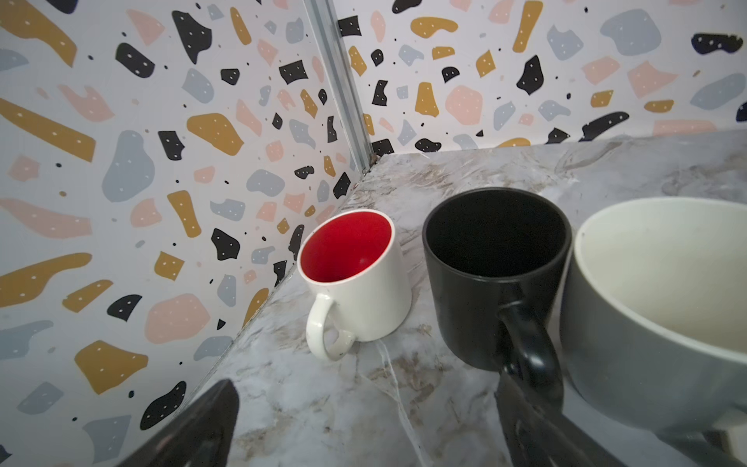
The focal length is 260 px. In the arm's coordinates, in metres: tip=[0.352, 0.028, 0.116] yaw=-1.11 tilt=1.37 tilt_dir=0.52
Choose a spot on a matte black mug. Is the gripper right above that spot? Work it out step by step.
Matte black mug: at (493, 283)
Spot straight below the gripper: below the picture
Error right in the picture ≈ 0.060 m
Error up in the picture ≈ 0.047 m
Picture right, in the arm's axes = (cos(yaw), sin(yaw)) = (cos(-1.11), sin(-1.11)) = (0.445, -0.896)
Picture up, in the arm's axes = (-sin(yaw), cos(yaw)) = (0.896, 0.445)
Move = error right × picture right + error up × picture up = 0.060 × (0.445, -0.896) + 0.047 × (0.896, 0.445) = (0.069, -0.033) m
Target = tip + move = (0.352, 0.028) + (0.069, -0.033) = (0.421, -0.005) m
Distance to move = √(0.069² + (-0.033)²) = 0.076 m
Lined up (within 0.02 m)? 0.076 ≥ 0.02, so no
